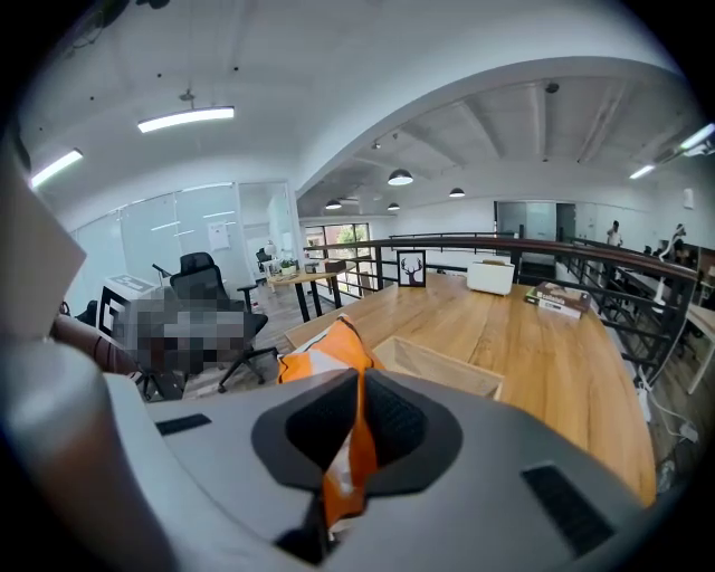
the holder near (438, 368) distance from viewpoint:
1 foot
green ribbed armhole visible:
Nope
